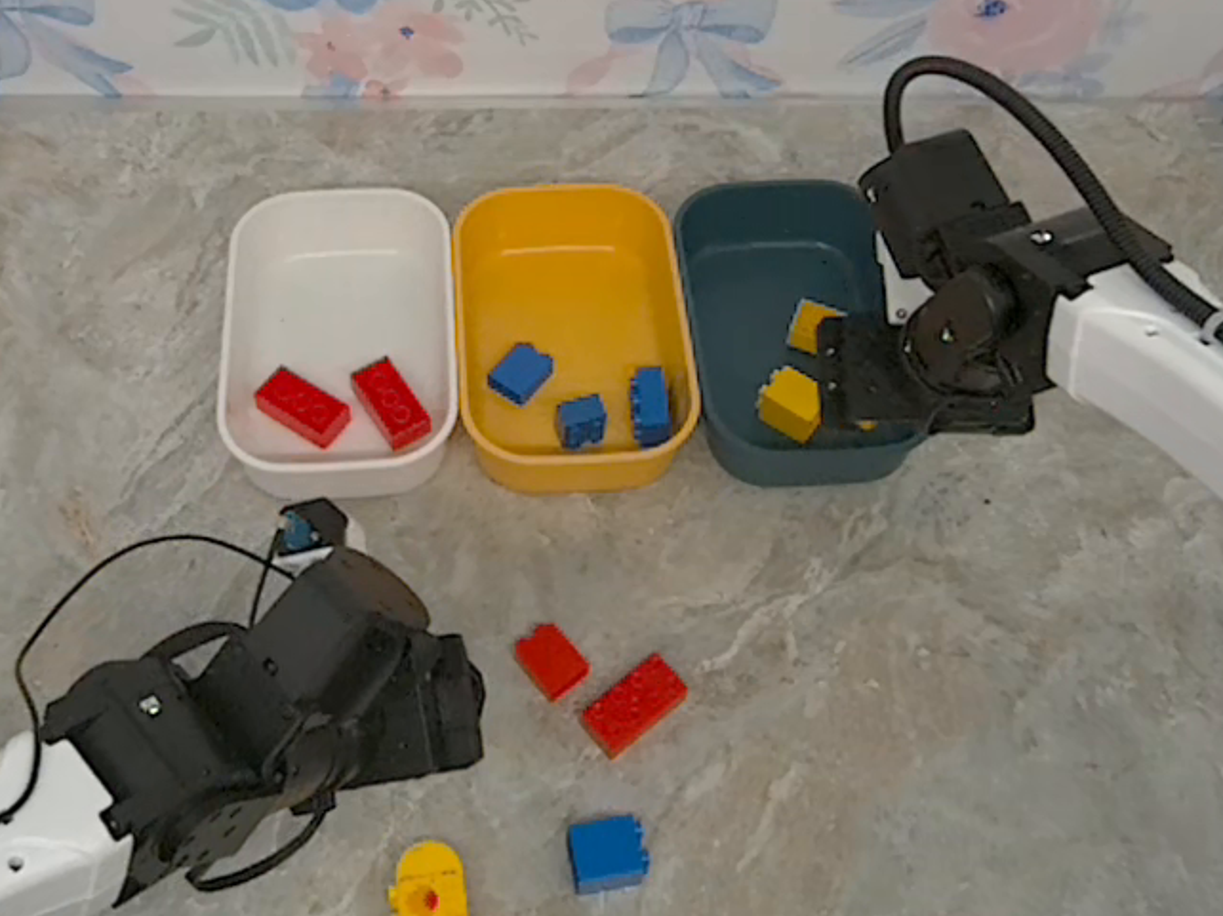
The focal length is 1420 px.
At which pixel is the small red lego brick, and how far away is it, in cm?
(555, 665), 91.3 cm
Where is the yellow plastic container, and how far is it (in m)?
(576, 339), 1.062 m
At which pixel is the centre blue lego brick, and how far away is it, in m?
(610, 854), 0.843 m
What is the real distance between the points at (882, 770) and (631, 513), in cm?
22.9
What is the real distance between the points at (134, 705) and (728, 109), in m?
0.814
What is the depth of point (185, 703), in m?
0.592
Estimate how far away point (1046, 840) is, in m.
0.853
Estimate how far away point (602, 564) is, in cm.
96.5
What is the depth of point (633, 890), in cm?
83.3
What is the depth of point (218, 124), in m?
1.215
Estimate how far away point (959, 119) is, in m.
1.235
